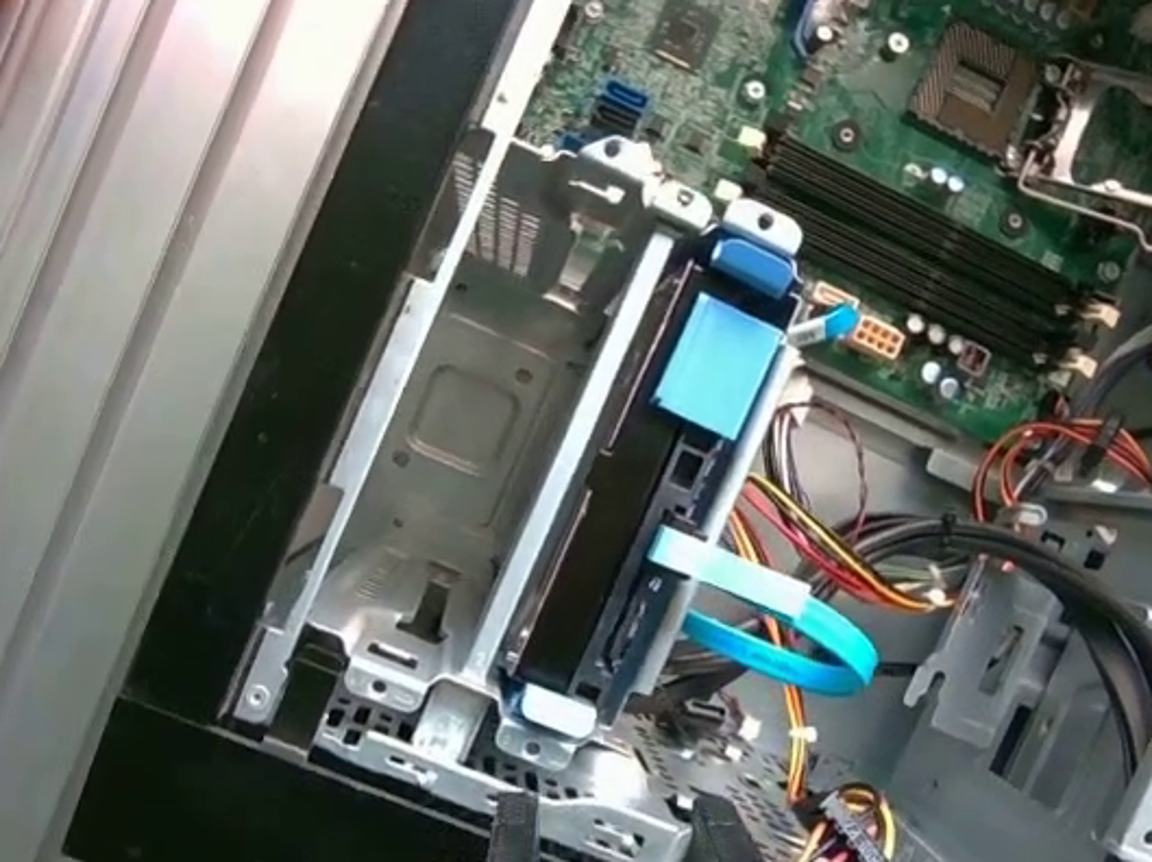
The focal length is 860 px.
**If the photo were flipped vertically, which side would the processor chip at (974, 94) be on, left or right?
a) right b) left**
a

**If the motherboard at (872, 101) were pushed sideways toward the image's middle, would it go right or left?
a) right b) left**
b

